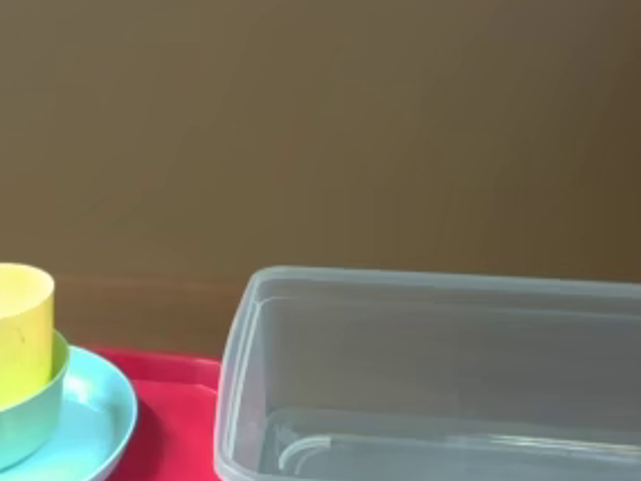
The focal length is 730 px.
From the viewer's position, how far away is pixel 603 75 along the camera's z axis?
56.7 cm

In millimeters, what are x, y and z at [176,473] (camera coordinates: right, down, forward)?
(-77, 124, 376)

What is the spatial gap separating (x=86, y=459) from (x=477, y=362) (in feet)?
0.709

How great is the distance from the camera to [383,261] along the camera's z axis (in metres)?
0.626

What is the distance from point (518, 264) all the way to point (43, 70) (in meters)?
0.413

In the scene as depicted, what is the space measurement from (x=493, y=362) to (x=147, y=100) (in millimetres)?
339

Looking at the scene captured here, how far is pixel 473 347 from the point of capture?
402 millimetres

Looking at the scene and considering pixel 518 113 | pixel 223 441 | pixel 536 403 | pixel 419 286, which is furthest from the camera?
pixel 518 113

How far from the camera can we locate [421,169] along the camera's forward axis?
0.595 metres

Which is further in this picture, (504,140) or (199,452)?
(504,140)

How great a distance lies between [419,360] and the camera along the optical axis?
40.6 cm

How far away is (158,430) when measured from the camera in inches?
16.16

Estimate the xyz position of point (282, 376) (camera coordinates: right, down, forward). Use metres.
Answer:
(-0.022, 0.076, 0.405)

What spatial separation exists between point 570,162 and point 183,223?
304mm

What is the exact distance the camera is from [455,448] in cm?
41.7

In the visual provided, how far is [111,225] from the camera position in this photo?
620 millimetres

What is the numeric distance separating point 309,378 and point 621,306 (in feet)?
0.529

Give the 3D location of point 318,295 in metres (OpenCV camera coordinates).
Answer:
(-0.002, 0.029, 0.386)

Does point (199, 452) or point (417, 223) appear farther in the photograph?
point (417, 223)

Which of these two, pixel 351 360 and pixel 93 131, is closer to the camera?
pixel 351 360

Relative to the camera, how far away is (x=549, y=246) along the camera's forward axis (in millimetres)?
615

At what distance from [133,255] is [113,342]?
0.130 meters

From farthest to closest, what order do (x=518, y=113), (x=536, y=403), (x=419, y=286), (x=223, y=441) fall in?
(x=518, y=113) > (x=536, y=403) > (x=419, y=286) > (x=223, y=441)
